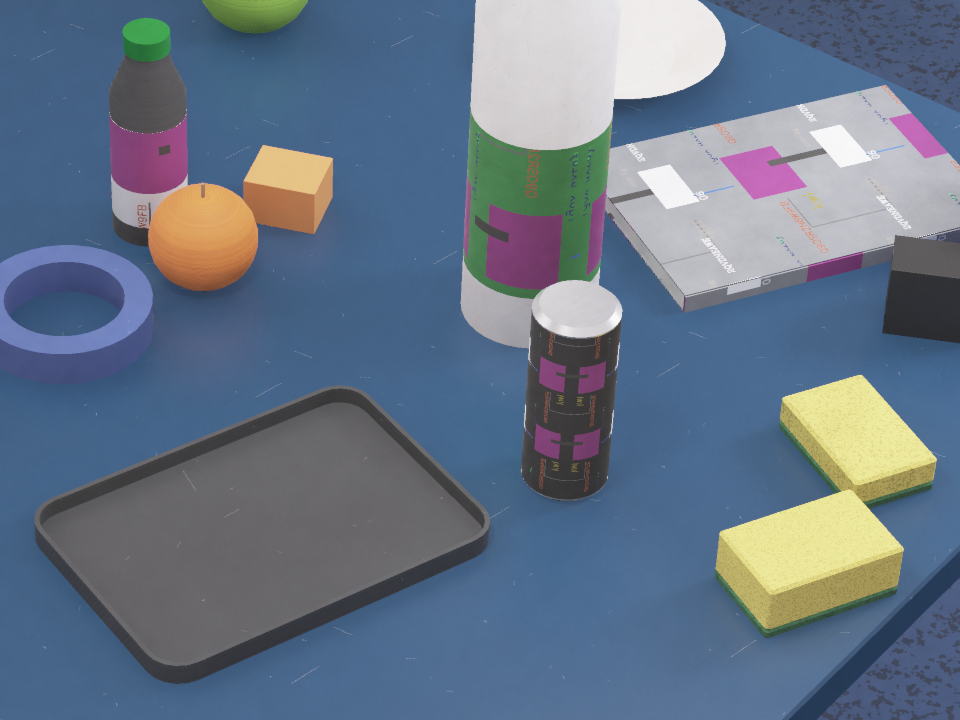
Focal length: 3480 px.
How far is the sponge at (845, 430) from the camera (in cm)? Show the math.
True span ≈ 9.2 cm
Edges: (809, 390), (904, 497)
Span in the image = √((904 - 809)² + (497 - 390)²) = 143 px
Depth = focal length × true span / span in the image = 3480 × 9.2 / 143 = 223.9 cm
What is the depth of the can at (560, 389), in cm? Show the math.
True span ≈ 5.2 cm
Edges: (526, 387), (614, 393)
Span in the image = √((614 - 526)² + (393 - 387)²) = 88 px
Depth = focal length × true span / span in the image = 3480 × 5.2 / 88 = 205.6 cm
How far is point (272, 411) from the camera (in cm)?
213.2
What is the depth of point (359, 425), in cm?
214.3
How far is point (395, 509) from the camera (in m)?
2.08
